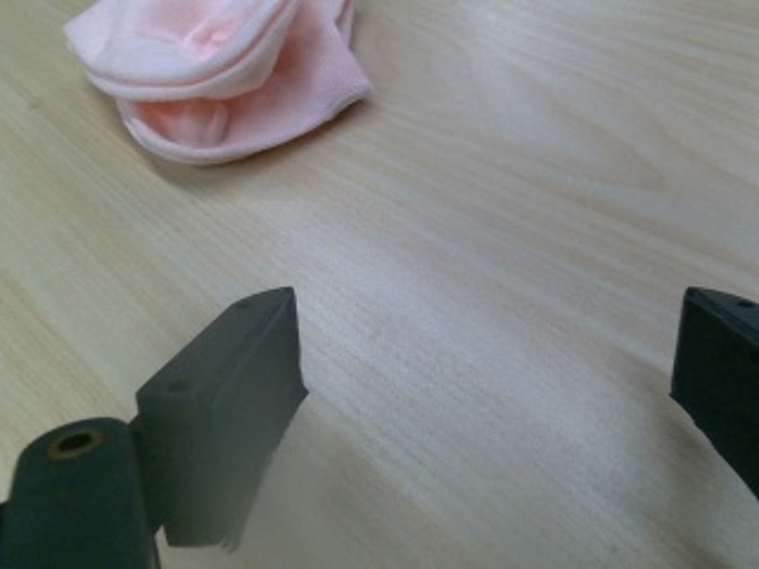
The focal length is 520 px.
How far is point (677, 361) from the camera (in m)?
0.093
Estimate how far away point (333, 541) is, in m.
0.105
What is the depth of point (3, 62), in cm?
21.0
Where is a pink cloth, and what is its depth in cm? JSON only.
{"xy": [228, 74], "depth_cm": 14.1}
